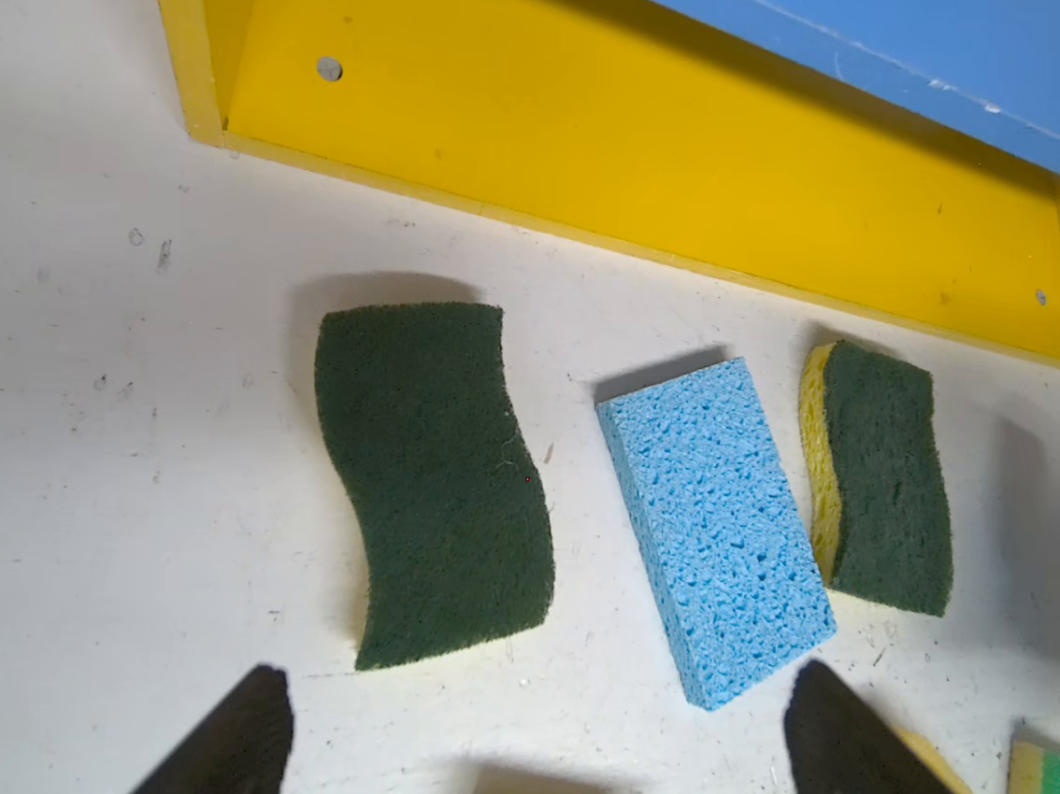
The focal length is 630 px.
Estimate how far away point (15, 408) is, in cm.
19.7
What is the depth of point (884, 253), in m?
0.347
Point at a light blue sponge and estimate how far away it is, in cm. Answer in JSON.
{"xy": [697, 463], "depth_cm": 26.9}
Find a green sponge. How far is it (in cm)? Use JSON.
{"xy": [410, 389], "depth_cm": 22.0}
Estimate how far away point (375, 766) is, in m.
0.213
